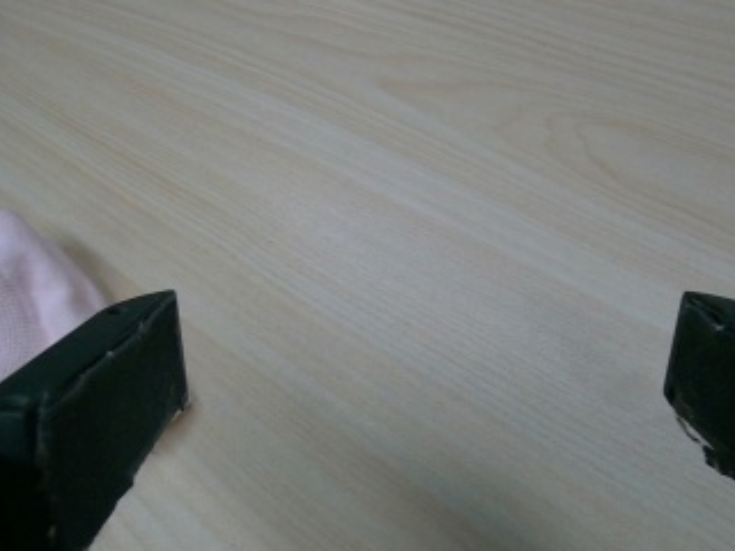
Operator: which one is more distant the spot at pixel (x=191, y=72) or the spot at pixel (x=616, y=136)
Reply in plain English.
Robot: It would be the spot at pixel (x=191, y=72).
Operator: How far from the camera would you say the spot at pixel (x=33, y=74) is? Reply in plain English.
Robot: It's about 26.3 centimeters away.
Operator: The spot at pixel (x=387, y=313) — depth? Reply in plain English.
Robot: The camera is 17.0 centimeters from the spot at pixel (x=387, y=313).
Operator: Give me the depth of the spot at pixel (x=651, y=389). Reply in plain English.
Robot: Maybe 14.7 centimeters.
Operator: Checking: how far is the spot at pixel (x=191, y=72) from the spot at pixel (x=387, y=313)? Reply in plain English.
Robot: approx 16.6 centimeters
